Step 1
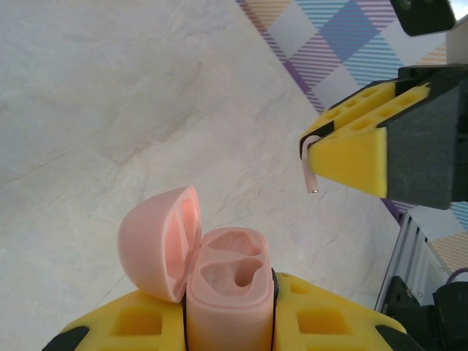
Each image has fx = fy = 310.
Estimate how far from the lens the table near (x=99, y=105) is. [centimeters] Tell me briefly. Approximately 33.0 centimeters.
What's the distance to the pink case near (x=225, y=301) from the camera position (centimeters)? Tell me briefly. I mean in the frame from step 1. About 6.3 centimeters.
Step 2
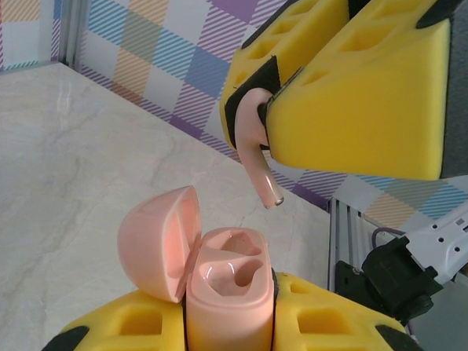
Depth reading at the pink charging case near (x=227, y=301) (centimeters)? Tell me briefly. Depth: 6.2 centimeters.
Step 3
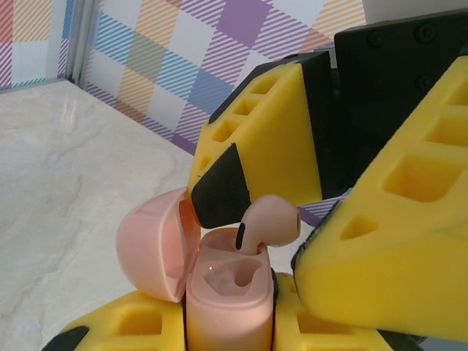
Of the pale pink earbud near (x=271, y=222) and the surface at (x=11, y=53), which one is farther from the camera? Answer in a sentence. The surface at (x=11, y=53) is farther.
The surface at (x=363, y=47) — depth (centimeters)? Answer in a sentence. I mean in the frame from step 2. It's 7.4 centimeters away.
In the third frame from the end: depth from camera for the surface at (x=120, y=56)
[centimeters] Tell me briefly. About 38.2 centimeters.
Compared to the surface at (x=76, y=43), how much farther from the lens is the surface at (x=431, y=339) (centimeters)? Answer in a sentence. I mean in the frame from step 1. The surface at (x=431, y=339) is 5.3 centimeters farther back.
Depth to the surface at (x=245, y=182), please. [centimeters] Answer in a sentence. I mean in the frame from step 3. It's 10.1 centimeters away.
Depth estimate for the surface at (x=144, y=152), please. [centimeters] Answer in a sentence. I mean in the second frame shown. The surface at (x=144, y=152) sits about 57.8 centimeters away.
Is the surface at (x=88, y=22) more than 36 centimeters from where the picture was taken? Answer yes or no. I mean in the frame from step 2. Yes
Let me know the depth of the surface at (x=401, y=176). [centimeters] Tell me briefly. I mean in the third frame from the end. Estimated at 14.4 centimeters.
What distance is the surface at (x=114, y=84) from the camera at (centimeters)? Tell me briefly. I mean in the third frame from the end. Maybe 35.5 centimeters.
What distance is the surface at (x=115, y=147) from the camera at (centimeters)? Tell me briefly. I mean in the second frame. Maybe 55.5 centimeters.
